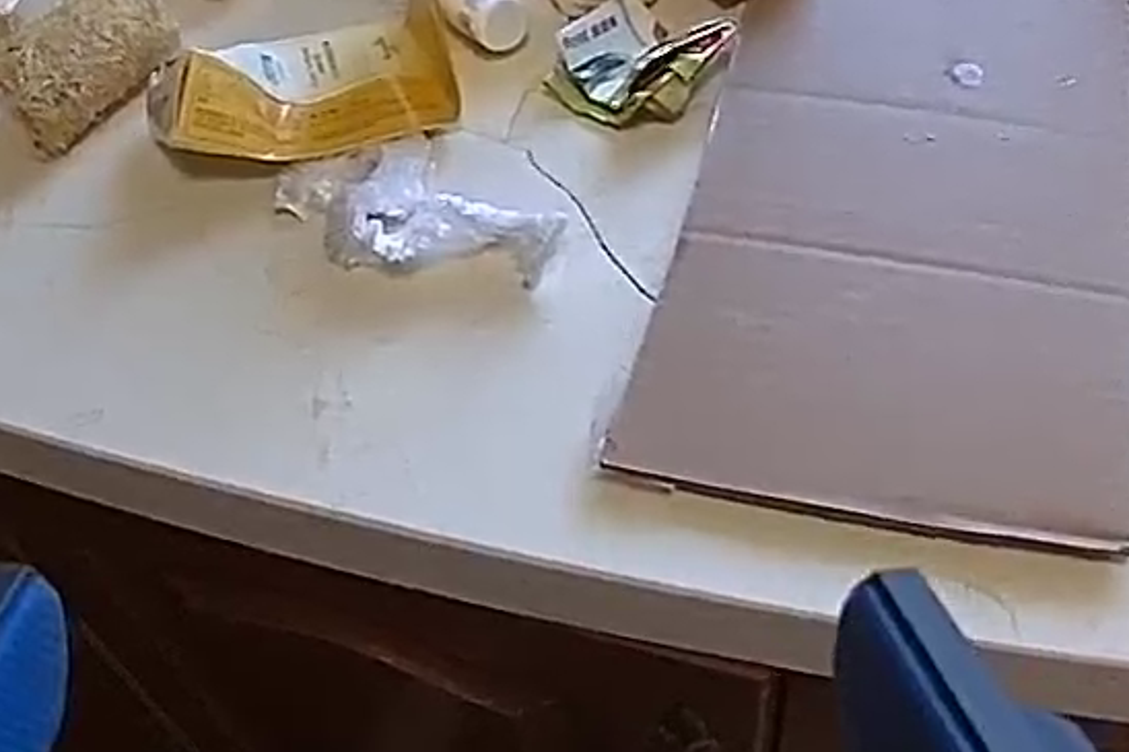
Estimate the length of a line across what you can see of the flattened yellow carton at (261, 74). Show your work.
True span ~ 12.3 cm
Opposite edges: (152, 102), (443, 29)
Span in pixels = sqrt((443 - 152)**2 + (102 - 29)**2) = 300 px
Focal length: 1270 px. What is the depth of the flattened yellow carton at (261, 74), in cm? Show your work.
Depth = focal length * true span / span in pixels = 1270 * 12.3 / 300 = 52.1 cm
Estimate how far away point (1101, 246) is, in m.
0.388
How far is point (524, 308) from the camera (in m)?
0.425
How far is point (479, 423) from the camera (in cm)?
39.6
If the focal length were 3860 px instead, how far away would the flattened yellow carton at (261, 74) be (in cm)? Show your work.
Depth = focal length * true span / span in pixels = 3860 * 12.3 / 300 = 158.3 cm
